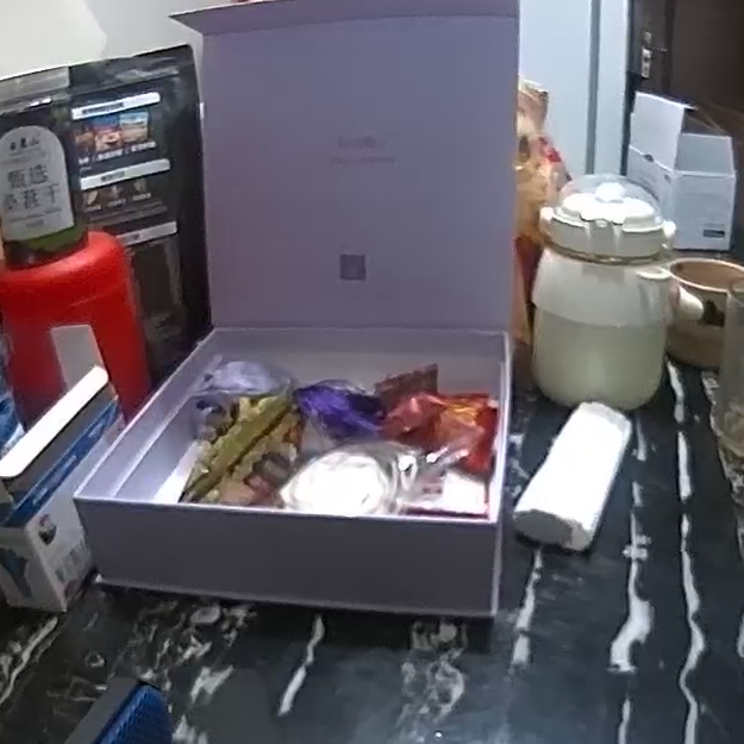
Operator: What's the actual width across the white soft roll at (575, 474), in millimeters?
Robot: 44 mm, roughly.
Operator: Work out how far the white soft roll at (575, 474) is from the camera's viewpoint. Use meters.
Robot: Close to 0.43 m.
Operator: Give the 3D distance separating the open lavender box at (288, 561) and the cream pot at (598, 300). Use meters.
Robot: About 0.26 m apart.
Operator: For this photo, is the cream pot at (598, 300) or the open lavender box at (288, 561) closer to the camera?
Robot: The open lavender box sits closer.
